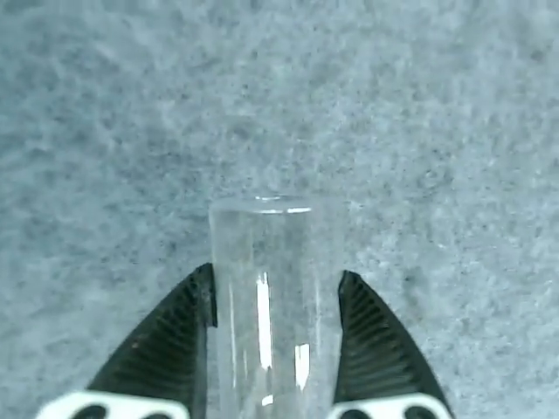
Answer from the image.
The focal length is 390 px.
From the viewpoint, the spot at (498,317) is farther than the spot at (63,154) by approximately 0.040 meters.
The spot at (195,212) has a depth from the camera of 0.134 meters.
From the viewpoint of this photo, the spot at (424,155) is 0.145 meters away.
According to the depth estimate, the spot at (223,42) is 0.127 meters from the camera.
